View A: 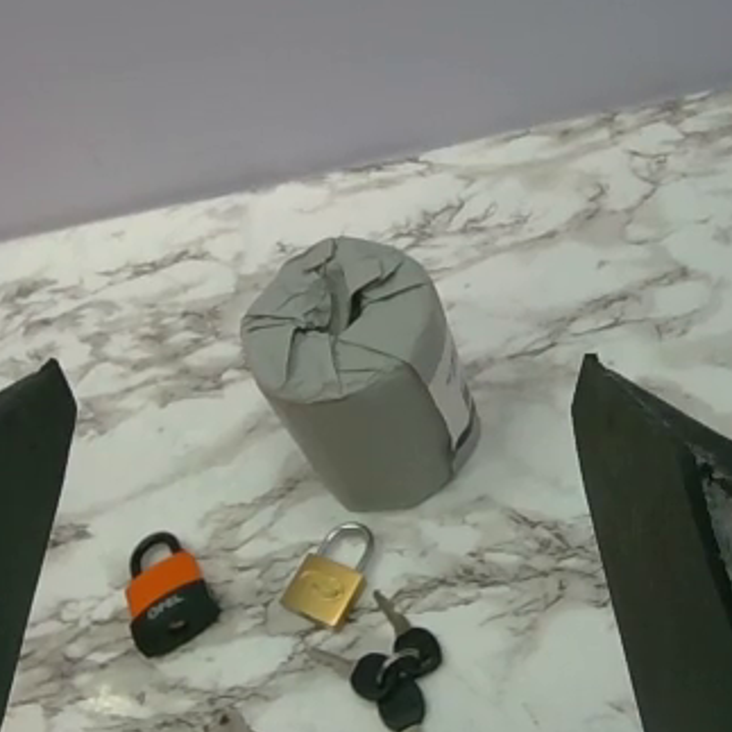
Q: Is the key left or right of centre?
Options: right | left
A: left
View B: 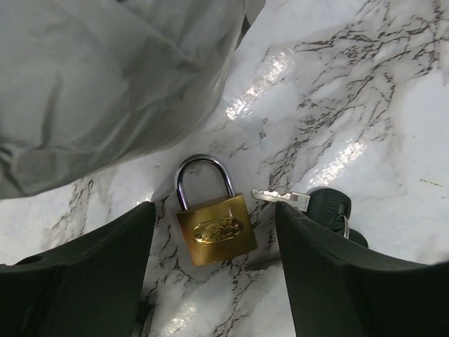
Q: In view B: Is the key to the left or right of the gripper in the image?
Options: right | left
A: right
